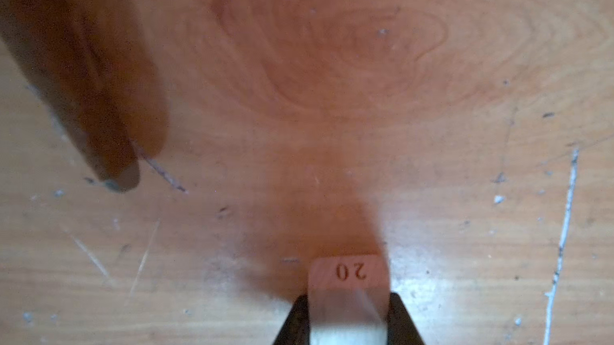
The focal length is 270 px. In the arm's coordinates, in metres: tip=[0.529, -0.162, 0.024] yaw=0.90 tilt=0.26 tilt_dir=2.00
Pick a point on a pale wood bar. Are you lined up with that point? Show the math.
Pale wood bar: pixel (347, 272)
Spot straight below the gripper: (347, 307)
Gap right in the picture ≈ -0.001 m
Gap up in the picture ≈ 0.017 m
Picture right, in the arm's axes = (cos(yaw), sin(yaw)) = (cos(0.90), sin(0.90)) = (0.622, 0.783)
Picture up, in the arm's axes = (-sin(yaw), cos(yaw)) = (-0.783, 0.622)
Move = gap right * picture right + gap up * picture up = -0.001 * (0.622, 0.783) + 0.017 * (-0.783, 0.622) = (-0.014, 0.010) m
Target = tip + move = (0.529, -0.162) + (-0.014, 0.010) = (0.515, -0.152) m
Length of the move = sqrt((-0.014)^2 + 0.010^2) = 0.017 m
Lined up (within 0.02 m)? 0.017 < 0.02, so yes
